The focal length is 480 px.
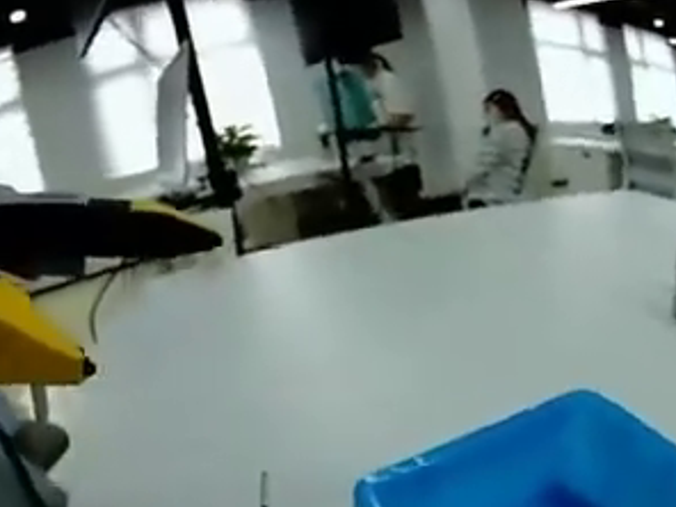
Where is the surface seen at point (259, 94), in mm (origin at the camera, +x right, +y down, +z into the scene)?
(-661, -1473, 4228)

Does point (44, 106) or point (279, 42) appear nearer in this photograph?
point (44, 106)

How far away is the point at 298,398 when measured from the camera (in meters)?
0.31

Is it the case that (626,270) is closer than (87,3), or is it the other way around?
(626,270)

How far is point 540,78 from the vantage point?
3.95m

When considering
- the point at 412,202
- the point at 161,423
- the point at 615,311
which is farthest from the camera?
the point at 412,202

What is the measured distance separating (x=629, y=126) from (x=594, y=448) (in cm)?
308.0

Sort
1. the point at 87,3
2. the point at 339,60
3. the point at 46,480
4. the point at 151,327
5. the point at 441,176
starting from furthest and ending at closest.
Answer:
1. the point at 441,176
2. the point at 339,60
3. the point at 87,3
4. the point at 151,327
5. the point at 46,480

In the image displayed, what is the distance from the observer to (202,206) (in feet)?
2.62

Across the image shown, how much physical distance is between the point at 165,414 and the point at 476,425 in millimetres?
208

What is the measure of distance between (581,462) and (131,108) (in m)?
4.34

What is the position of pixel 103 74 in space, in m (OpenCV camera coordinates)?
(-1.942, -1.682, 3.708)

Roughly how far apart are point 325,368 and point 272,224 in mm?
2812

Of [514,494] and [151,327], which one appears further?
[151,327]

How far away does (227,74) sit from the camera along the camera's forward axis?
13.442ft

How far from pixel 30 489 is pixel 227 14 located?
4.56 m

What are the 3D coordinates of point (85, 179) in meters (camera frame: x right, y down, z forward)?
(-2.146, -0.735, 3.791)

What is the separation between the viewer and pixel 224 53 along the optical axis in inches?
160.06

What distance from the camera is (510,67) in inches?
149.52

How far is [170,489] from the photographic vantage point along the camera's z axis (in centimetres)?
22.8

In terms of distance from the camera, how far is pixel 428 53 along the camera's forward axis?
14.810ft

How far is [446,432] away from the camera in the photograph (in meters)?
0.26

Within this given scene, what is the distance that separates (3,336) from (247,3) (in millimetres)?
4670
